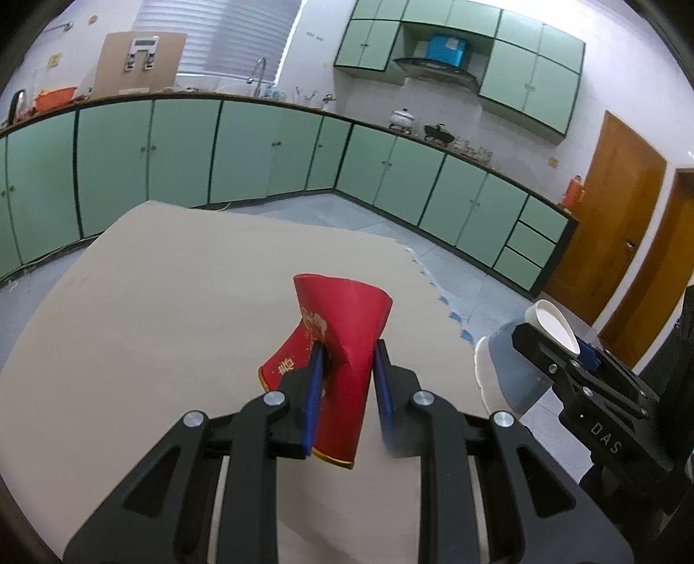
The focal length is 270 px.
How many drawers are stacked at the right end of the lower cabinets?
There are three drawers stacked there.
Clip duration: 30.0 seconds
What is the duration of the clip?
30.0 seconds
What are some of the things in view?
Green cabinets, a red item with gold markings, a beige surface, wooden doors, a faucet, window blinds and black gripper fingers
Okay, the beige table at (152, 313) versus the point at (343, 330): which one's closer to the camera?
the point at (343, 330)
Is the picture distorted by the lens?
Yes, it has a wide-angle look, with the straight edges of the counter appearing curved.
